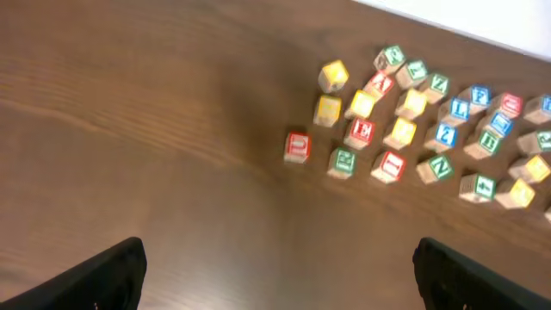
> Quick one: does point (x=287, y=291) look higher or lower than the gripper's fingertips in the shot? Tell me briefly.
In the shot, point (x=287, y=291) appears lower than the gripper's fingertips.
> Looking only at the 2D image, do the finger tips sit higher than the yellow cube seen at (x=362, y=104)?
No.
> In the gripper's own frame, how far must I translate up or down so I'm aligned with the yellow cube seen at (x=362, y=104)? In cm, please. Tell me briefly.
Move 3.9 centimeters down.
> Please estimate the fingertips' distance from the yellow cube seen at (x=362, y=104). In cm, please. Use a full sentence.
Distance from the claw tips to the yellow cube seen at (x=362, y=104) is estimated at 34.5 centimeters.
